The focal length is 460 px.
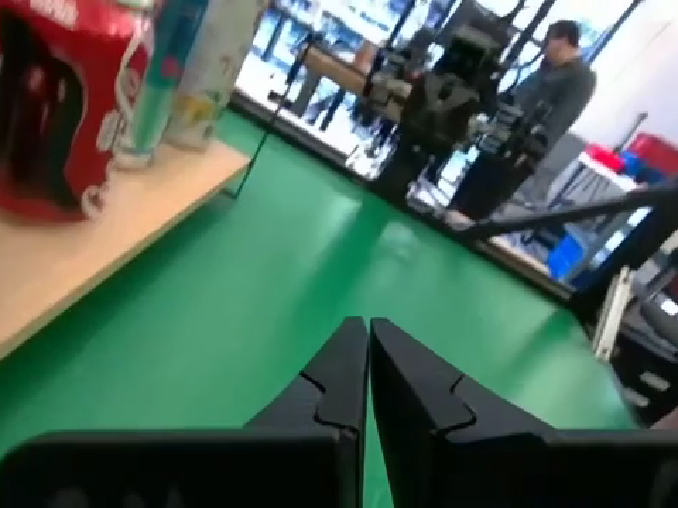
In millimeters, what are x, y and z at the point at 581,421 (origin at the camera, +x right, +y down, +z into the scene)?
(245, 170, 465)

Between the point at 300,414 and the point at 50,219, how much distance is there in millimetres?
229

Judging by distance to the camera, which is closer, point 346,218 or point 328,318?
point 328,318

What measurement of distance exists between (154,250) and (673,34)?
15.326 feet

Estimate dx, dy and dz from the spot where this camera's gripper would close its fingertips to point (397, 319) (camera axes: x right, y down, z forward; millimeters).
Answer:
(50, 44, 340)

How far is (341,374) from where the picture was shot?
74 millimetres

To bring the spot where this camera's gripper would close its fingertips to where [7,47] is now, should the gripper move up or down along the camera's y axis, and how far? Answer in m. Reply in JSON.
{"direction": "up", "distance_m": 0.109}

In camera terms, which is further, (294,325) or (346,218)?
(346,218)

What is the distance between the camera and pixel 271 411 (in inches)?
2.49

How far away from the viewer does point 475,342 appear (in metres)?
0.49

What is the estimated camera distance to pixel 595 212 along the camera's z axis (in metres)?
0.71

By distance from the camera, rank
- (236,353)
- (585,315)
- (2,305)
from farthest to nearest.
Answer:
(585,315) > (236,353) > (2,305)

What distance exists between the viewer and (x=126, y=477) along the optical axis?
3.5 centimetres

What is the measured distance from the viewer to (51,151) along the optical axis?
0.21 m

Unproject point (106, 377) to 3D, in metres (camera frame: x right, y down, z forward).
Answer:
(-0.120, 0.064, 0.230)

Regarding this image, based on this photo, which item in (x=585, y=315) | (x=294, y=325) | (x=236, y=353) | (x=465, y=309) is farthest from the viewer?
(x=585, y=315)

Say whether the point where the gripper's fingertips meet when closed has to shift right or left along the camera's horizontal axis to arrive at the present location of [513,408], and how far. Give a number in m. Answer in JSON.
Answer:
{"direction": "right", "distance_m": 0.018}

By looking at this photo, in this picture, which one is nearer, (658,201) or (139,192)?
(139,192)

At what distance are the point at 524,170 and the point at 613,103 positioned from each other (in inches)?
161.87

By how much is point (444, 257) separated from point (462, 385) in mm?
623

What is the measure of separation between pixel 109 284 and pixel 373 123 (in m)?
0.40

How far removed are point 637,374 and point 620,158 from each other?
3694mm

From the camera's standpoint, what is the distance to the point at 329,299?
16.32 inches

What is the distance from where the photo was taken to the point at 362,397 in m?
0.07

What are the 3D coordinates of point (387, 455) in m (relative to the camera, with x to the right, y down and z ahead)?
(0.009, 0.038, 0.087)

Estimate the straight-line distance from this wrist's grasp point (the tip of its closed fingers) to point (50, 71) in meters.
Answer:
0.19

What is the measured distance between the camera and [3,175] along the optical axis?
217 millimetres
